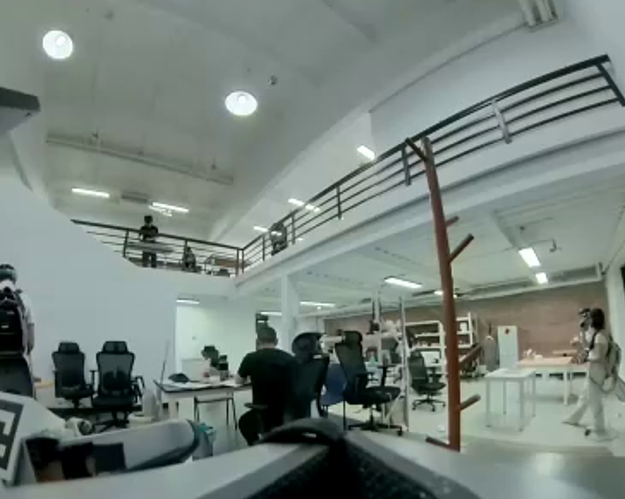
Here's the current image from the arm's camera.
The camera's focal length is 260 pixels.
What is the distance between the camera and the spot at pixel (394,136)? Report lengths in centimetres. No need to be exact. 400
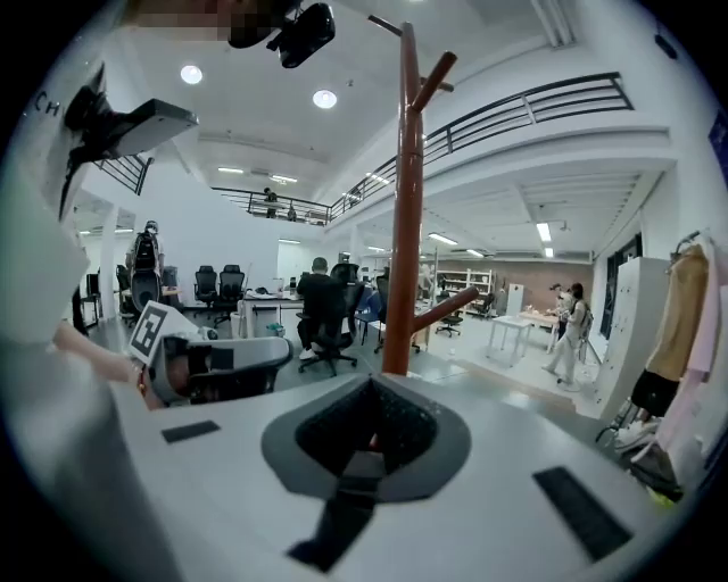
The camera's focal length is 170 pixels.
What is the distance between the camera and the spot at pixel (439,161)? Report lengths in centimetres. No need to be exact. 214
